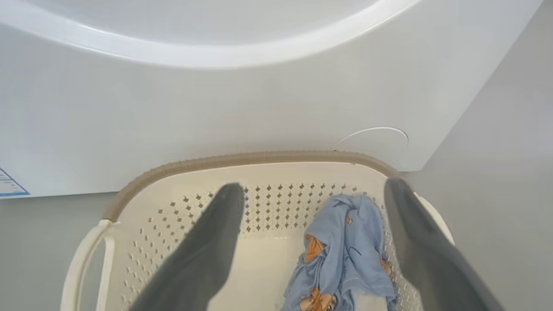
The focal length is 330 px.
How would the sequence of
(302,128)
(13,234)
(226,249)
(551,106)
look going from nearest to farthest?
(226,249)
(302,128)
(13,234)
(551,106)

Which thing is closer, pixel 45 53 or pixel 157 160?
pixel 45 53

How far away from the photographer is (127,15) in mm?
274

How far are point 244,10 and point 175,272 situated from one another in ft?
0.82

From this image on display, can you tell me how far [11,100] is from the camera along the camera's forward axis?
0.31 meters

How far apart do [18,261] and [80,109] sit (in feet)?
0.76

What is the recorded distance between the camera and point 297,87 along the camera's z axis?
32.6 cm

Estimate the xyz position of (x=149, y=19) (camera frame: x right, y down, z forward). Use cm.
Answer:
(-10.1, -11.0, 27.9)

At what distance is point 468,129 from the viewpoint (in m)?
0.59

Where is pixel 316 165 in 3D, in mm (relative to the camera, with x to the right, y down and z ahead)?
(44, 11, 364)

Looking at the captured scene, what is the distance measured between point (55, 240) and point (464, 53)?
1.713 ft

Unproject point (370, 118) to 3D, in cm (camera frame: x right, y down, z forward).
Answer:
(11.0, -4.3, 37.5)

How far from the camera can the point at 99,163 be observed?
39.6cm

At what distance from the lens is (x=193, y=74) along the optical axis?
0.997 ft

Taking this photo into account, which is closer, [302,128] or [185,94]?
[185,94]

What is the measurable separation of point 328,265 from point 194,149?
0.645 feet

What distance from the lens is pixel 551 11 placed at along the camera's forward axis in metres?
0.92

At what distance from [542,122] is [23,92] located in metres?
0.82

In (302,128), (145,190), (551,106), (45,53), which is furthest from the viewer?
(551,106)

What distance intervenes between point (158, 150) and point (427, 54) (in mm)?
303

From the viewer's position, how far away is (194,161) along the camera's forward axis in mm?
345

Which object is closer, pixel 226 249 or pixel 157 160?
pixel 226 249

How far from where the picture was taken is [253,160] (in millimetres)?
355
